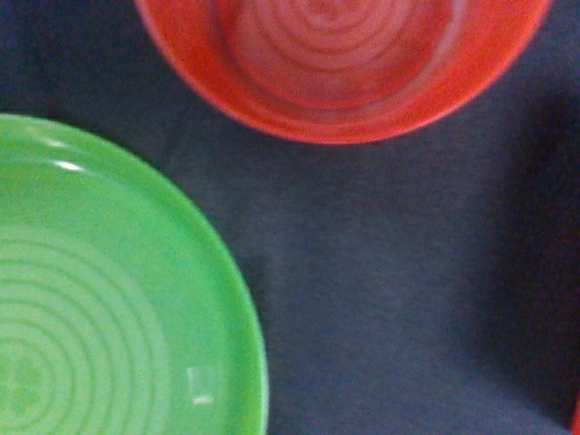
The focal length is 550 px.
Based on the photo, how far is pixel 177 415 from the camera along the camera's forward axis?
19.6cm

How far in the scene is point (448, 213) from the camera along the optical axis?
0.196m

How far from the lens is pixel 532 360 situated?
0.643ft

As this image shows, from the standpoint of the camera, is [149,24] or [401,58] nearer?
[149,24]

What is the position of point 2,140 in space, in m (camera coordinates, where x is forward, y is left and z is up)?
(0.187, 0.097, 0.026)

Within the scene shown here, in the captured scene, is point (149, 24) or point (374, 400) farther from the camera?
point (374, 400)

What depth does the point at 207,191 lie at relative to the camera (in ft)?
0.650

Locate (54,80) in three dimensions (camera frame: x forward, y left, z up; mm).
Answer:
(199, 85, 50)

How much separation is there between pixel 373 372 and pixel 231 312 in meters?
0.056

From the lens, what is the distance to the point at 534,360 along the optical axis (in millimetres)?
196

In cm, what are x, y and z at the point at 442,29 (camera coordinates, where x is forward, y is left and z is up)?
(19.2, -5.2, 6.5)

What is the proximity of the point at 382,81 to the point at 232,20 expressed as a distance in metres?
0.057

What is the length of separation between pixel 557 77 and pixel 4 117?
7.35 inches

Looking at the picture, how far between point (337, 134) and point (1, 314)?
137 millimetres

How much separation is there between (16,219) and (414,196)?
14.2 centimetres

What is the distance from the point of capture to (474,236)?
0.196m

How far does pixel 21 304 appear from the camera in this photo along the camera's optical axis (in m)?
0.199

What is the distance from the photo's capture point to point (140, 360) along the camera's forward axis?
0.648 feet

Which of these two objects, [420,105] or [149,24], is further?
[420,105]

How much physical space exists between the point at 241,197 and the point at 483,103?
0.301ft

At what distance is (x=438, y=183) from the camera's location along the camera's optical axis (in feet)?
0.643
